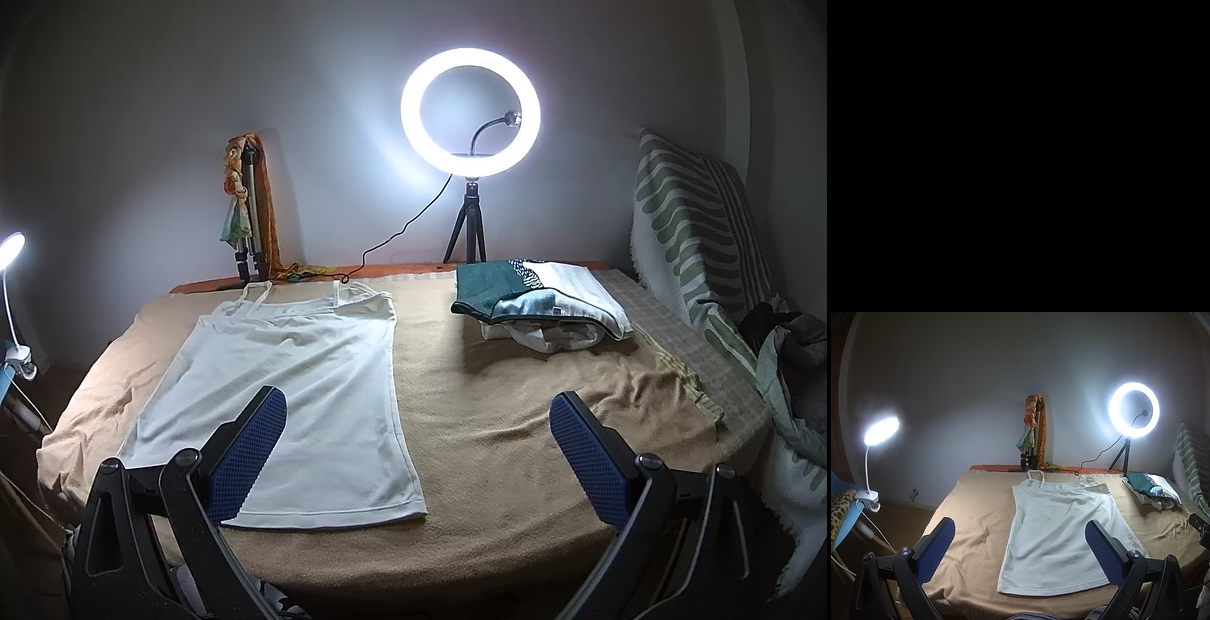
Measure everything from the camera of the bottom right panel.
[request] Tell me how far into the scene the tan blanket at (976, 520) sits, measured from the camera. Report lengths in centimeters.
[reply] 40.2cm
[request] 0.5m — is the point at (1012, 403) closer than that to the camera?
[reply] nope
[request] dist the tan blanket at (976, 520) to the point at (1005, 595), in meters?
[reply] 0.226m
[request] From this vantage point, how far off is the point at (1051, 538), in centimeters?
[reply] 34.9cm
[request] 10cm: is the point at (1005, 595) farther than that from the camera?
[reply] yep
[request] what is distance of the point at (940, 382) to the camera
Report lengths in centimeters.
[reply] 61.0cm
